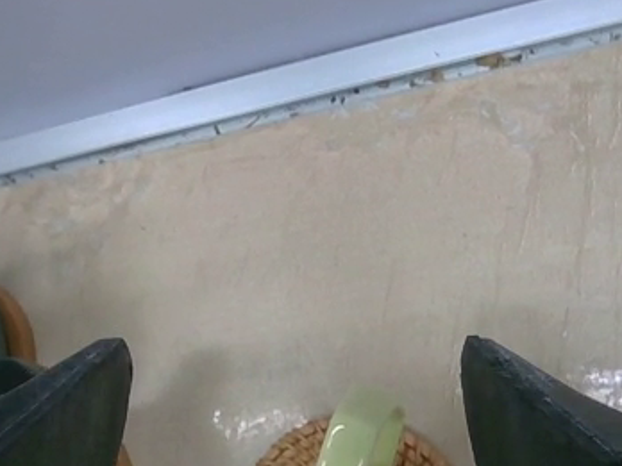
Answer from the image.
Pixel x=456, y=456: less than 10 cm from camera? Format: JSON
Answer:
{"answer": false}
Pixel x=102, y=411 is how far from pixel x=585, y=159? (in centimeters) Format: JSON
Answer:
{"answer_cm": 24.7}
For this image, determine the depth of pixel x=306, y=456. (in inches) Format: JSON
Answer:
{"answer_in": 12.2}
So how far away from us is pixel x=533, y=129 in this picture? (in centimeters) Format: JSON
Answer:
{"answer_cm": 31.7}
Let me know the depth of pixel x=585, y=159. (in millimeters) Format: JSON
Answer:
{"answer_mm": 308}
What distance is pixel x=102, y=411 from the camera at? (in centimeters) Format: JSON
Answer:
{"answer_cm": 12.9}
